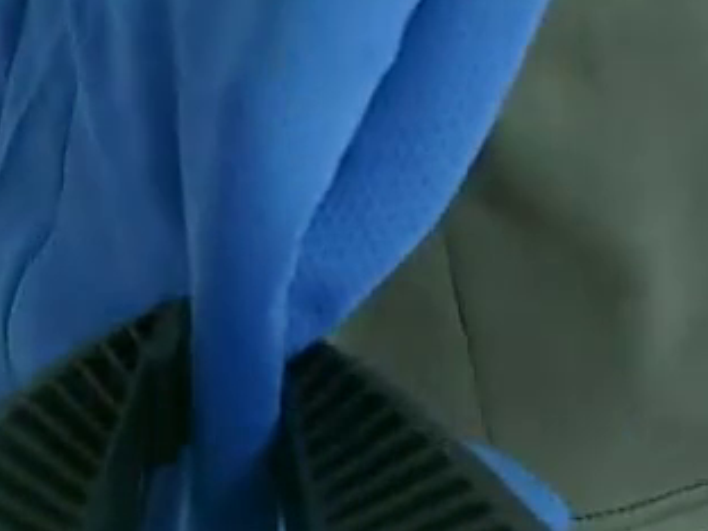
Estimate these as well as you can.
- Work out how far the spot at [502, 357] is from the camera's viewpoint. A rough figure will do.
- 0.23 m
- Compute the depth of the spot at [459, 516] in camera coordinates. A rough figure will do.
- 0.09 m
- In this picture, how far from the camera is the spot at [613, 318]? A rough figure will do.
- 0.23 m
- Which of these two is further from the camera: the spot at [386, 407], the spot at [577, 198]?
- the spot at [577, 198]
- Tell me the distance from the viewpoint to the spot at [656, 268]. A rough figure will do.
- 0.23 m
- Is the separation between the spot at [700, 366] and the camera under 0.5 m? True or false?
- true
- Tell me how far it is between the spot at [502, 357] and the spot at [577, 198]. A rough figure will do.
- 0.04 m
